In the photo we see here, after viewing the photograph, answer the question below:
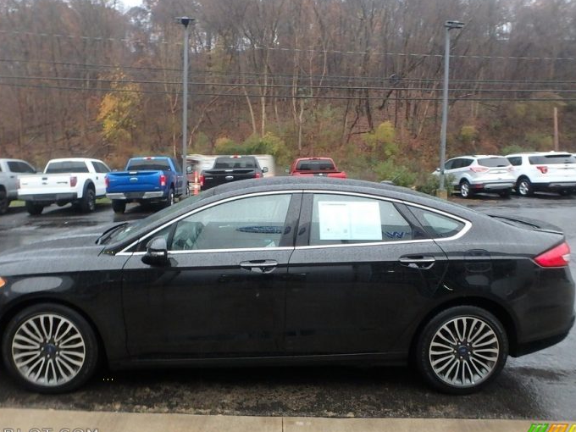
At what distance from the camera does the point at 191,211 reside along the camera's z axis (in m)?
3.92

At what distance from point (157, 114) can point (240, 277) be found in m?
39.5

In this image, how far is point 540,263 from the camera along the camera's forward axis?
395 centimetres

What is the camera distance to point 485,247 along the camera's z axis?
393 centimetres

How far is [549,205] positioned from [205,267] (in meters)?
17.5

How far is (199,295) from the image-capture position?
371 cm

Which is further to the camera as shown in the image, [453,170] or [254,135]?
[254,135]

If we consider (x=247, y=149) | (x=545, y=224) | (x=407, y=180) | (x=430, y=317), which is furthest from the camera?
(x=247, y=149)

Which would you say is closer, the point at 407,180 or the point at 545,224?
the point at 545,224

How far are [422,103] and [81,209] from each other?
31.4 meters

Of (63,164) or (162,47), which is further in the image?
(162,47)

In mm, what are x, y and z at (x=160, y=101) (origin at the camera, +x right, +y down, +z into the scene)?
(-10441, -9397, 40637)

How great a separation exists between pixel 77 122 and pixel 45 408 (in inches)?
1685

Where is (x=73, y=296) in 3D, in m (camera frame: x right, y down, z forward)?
(-1.59, 0.60, 3.67)

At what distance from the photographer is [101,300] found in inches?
145

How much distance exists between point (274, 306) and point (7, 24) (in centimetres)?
4585

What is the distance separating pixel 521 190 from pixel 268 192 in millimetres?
20792

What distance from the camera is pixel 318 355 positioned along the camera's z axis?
3.85 m

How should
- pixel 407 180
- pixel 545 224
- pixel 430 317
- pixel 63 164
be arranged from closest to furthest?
pixel 430 317
pixel 545 224
pixel 63 164
pixel 407 180

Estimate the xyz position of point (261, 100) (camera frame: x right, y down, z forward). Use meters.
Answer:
(-2.17, -9.36, 40.42)

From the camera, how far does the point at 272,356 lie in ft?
12.5

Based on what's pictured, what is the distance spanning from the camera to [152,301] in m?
3.69

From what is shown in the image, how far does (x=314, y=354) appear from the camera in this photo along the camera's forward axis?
384 centimetres
